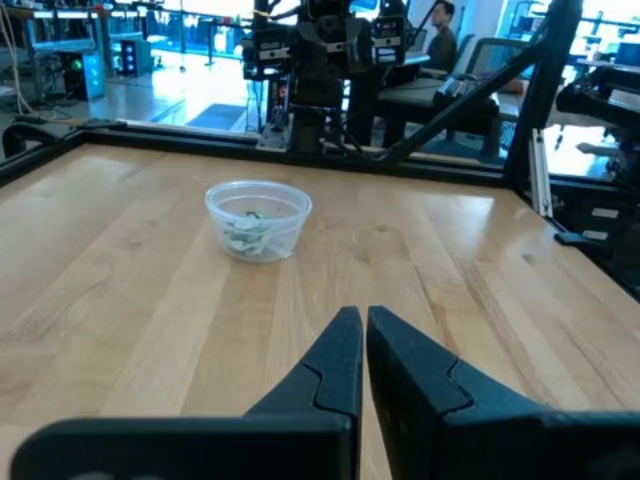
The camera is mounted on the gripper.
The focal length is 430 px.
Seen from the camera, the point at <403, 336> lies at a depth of 0.086 m.
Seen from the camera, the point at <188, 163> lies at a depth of 0.665 m.
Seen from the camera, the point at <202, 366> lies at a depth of 0.293 m.
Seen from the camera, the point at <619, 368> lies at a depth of 0.341 m.
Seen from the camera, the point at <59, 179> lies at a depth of 0.556 m.
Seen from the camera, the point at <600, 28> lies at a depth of 3.827 m.
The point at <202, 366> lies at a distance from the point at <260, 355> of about 0.041 m.
